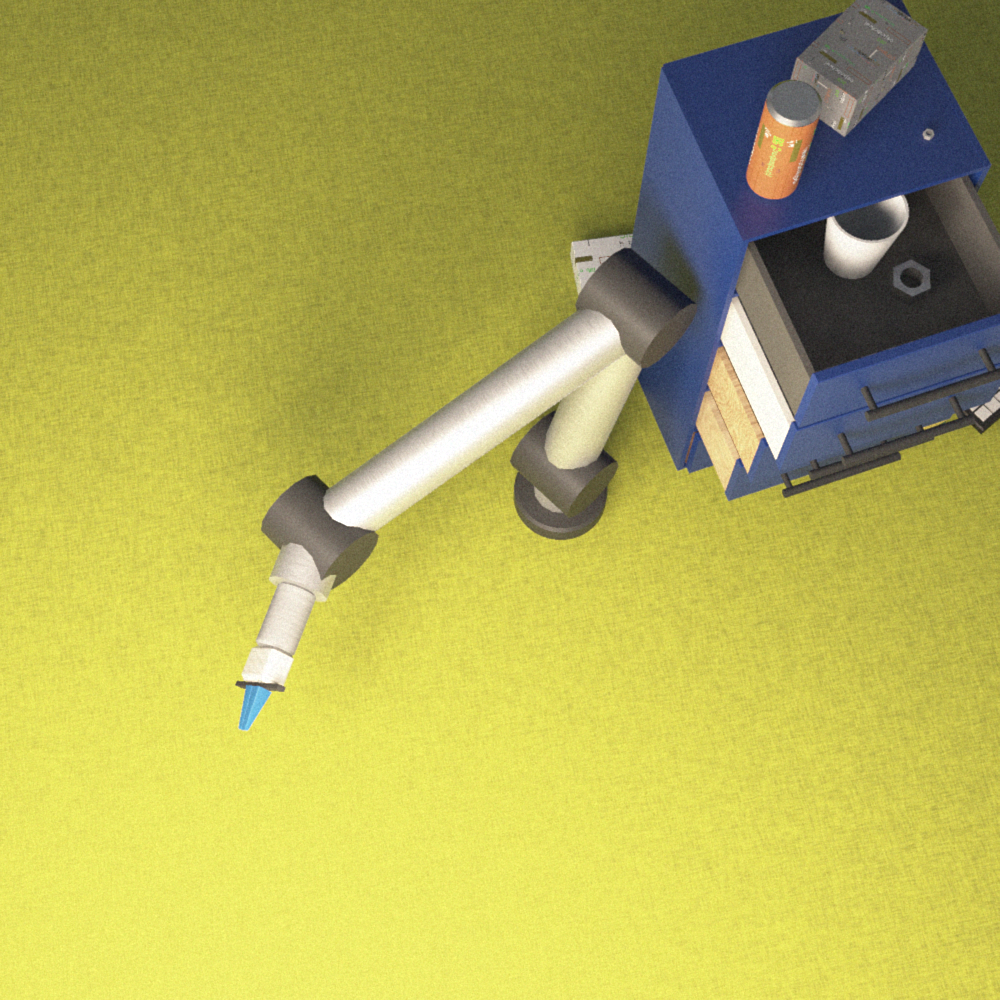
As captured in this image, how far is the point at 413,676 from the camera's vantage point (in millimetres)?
2155

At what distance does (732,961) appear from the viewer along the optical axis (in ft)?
6.661

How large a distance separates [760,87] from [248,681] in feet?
2.784

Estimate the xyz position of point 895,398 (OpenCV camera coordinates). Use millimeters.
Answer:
(411, -105, 1808)

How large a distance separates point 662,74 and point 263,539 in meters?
0.794

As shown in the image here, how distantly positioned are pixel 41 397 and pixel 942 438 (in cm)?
118.8

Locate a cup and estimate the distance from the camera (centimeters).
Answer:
(863,225), 184.9 centimeters

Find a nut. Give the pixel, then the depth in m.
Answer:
(913, 273), 1.840 m

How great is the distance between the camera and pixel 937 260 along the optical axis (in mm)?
1858

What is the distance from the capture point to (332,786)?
2.100 meters

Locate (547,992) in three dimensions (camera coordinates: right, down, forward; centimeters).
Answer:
(5.5, 57.0, 201.3)

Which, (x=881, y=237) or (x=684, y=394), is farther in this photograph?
(x=684, y=394)

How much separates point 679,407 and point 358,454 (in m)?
0.425

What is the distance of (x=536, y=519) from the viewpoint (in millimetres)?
2200

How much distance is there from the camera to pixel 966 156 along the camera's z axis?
1778mm

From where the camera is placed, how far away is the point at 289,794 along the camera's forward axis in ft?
6.875

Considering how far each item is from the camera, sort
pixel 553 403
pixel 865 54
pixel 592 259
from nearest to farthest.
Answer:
pixel 865 54 < pixel 553 403 < pixel 592 259

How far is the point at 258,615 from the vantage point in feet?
7.156
